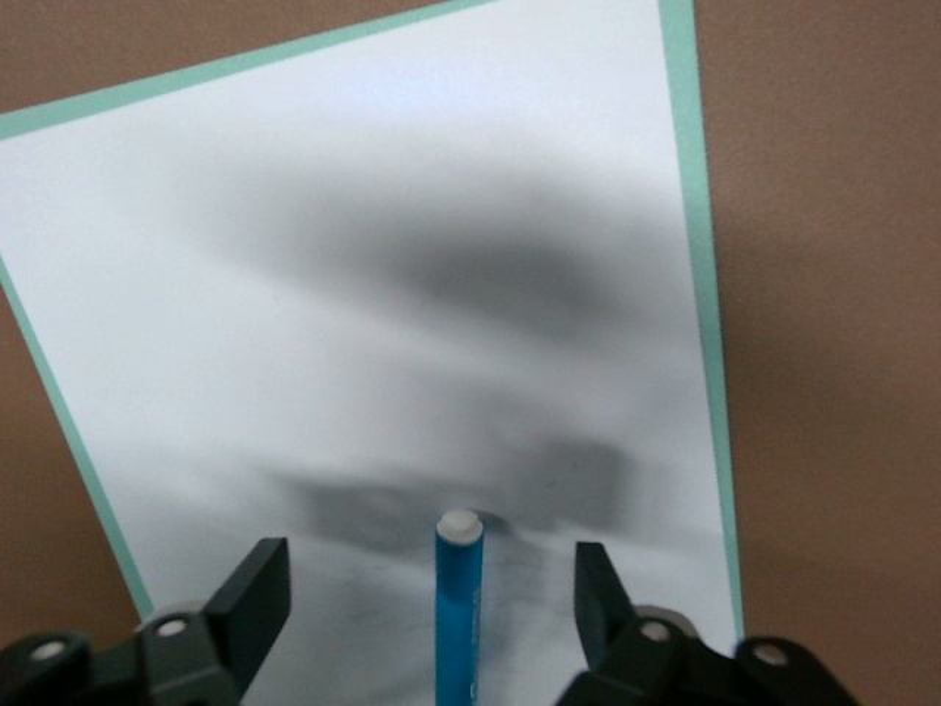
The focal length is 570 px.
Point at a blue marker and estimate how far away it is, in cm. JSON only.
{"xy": [458, 609], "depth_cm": 18.6}
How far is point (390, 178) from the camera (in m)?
0.17
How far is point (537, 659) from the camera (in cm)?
20.6
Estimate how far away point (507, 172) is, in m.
0.16
